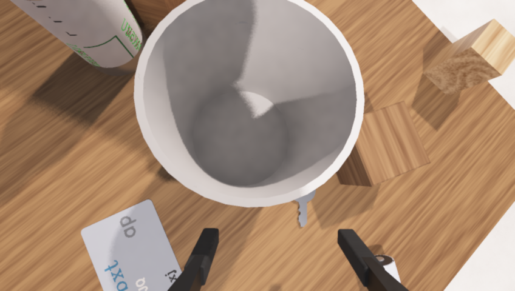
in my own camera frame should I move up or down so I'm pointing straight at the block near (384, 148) up
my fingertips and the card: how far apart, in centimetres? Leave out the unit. 11.8
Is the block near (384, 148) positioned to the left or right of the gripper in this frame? right
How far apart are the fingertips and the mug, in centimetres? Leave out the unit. 11.3
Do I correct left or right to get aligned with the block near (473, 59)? right
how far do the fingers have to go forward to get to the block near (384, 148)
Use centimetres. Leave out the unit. 3.5
